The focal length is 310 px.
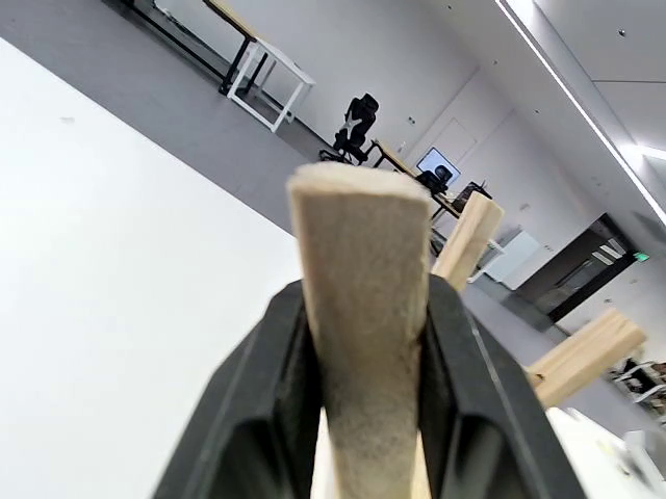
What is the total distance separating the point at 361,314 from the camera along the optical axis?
2.47 inches

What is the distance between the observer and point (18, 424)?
16.7 centimetres

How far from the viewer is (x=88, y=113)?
1.347 ft

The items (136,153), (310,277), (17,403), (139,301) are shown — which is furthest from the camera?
(136,153)

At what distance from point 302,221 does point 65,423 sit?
0.223 meters

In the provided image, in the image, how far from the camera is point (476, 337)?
0.060 meters

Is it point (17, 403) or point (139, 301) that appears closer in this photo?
point (17, 403)

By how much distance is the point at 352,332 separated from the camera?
6.4 centimetres

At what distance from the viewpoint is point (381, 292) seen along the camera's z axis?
0.061 metres

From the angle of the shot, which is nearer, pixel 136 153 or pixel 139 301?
pixel 139 301

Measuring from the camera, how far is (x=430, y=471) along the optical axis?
0.066 metres

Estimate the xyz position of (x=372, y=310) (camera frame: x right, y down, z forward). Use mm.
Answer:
(5, 9, 62)

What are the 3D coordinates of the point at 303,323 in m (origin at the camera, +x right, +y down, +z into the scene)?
(-0.010, 0.012, 0.066)

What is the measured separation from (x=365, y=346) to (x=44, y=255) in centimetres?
30.2

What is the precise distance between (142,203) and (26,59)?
0.920 feet

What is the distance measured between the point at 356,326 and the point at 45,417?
22.1 centimetres

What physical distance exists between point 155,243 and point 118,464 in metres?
0.214

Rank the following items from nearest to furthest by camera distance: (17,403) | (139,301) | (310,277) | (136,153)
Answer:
(310,277)
(17,403)
(139,301)
(136,153)

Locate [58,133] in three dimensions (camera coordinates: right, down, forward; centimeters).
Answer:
(-32.6, -14.8, 35.1)

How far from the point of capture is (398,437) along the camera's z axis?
0.251 ft

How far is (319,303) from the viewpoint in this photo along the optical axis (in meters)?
0.062

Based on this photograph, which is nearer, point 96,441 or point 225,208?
point 96,441
